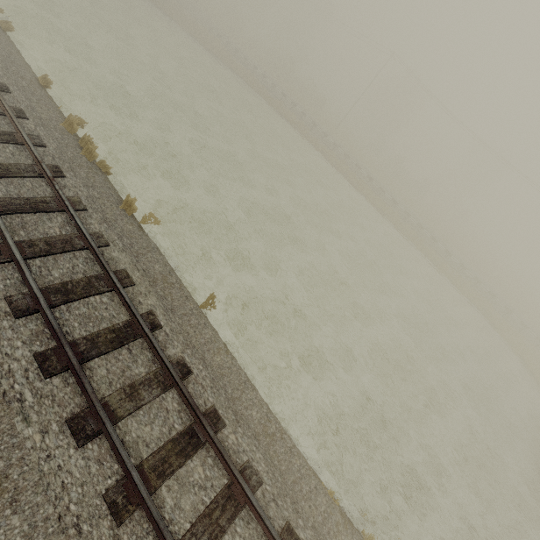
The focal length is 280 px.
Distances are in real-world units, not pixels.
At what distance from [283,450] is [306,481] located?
0.87 m

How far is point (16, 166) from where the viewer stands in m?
7.67

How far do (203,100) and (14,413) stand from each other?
2469cm

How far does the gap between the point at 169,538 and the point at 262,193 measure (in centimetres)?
1670

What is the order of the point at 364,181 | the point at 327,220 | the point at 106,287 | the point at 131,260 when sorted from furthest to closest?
the point at 364,181 > the point at 327,220 > the point at 131,260 > the point at 106,287

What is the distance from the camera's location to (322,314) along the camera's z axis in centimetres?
1355

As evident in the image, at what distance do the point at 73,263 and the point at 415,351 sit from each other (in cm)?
1650

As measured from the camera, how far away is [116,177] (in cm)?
1152

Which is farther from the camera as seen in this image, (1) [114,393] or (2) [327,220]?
(2) [327,220]

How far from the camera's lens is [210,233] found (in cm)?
1277

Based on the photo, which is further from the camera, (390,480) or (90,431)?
(390,480)

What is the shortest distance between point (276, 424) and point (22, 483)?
202 inches

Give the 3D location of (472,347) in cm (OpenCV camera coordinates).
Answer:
(1472, 565, 2062)

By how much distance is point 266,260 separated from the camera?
1386 cm

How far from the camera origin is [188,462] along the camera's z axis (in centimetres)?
565

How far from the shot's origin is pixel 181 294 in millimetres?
8352

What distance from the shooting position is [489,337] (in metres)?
24.1

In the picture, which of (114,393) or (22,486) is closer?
(22,486)

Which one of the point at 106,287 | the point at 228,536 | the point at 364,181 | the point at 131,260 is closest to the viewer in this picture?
the point at 228,536

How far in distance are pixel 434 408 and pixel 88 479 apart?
1421cm

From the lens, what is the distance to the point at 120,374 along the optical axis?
595cm

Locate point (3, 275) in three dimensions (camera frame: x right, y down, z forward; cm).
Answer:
(-566, 12, 589)
